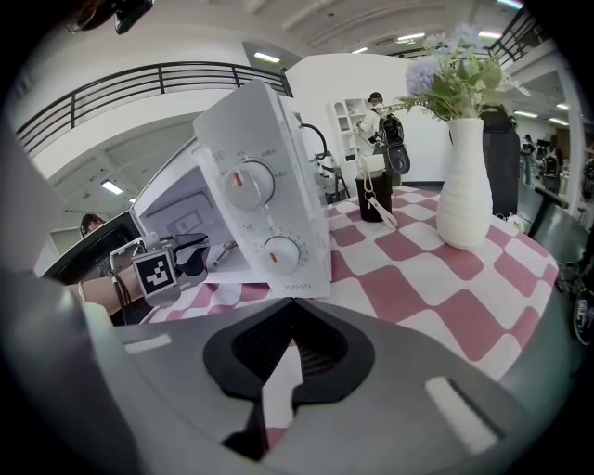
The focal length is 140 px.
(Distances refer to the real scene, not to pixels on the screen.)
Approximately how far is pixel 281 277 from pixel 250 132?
5.88 inches

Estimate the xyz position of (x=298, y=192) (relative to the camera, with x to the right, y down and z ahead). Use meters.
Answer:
(0.001, -0.033, 0.110)

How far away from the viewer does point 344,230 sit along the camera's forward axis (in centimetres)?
31.9

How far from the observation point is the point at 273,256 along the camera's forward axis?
126 millimetres

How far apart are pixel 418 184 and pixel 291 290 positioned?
298.3 centimetres

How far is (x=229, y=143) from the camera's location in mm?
95

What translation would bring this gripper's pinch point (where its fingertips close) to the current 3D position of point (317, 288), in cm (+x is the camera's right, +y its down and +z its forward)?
(3.2, 1.4, 5.6)

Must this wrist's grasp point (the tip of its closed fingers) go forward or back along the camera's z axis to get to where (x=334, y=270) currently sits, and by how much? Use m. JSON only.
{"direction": "forward", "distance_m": 0.116}

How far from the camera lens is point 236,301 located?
22.2 centimetres

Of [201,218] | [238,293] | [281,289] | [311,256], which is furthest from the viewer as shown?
[201,218]

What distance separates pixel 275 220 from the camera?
0.411ft

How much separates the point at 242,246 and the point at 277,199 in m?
0.101

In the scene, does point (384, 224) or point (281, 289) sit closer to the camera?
point (281, 289)

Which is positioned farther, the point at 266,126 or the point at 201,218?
the point at 201,218

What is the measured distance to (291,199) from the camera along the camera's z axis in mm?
114

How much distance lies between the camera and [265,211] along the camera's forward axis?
0.400 ft

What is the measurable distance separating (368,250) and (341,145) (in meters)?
2.466

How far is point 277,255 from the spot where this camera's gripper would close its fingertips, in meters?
0.039

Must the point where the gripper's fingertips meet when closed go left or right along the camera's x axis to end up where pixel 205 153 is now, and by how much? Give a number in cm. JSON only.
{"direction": "left", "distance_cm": 7.5}

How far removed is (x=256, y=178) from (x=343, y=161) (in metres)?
2.571

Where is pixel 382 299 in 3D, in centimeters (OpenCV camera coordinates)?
(10.8, 8.3, 15.1)

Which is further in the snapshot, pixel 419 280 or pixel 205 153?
pixel 419 280

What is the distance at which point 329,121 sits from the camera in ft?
6.620

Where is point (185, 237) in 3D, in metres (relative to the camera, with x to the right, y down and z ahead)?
(-0.225, 0.010, 0.237)

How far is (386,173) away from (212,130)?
1.009 feet

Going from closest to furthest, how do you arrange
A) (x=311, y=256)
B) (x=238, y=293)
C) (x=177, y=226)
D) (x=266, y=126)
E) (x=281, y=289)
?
1. (x=266, y=126)
2. (x=311, y=256)
3. (x=281, y=289)
4. (x=238, y=293)
5. (x=177, y=226)

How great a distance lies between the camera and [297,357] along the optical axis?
0.126 m
